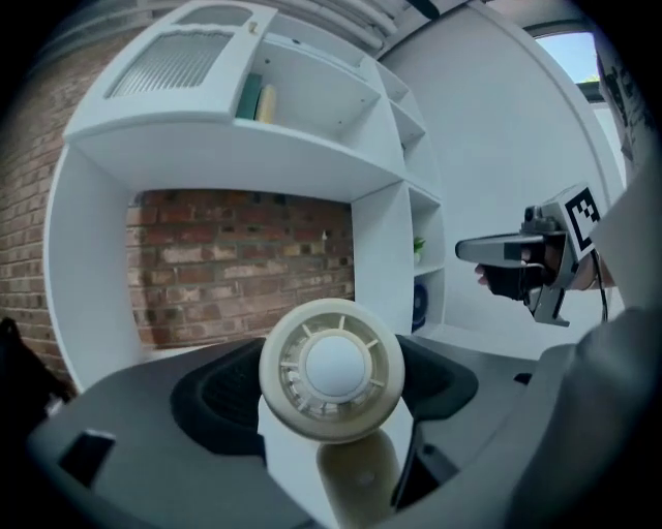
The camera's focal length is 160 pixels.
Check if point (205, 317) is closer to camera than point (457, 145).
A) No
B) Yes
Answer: B
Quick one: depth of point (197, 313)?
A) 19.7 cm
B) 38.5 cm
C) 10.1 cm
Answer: B
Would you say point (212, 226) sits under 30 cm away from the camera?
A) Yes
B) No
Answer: B
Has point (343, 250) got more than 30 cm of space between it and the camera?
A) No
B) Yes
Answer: B
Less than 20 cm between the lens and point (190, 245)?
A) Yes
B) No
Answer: B
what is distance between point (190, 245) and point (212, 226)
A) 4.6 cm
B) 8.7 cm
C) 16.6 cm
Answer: B
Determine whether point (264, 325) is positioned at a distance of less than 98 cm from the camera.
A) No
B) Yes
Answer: B
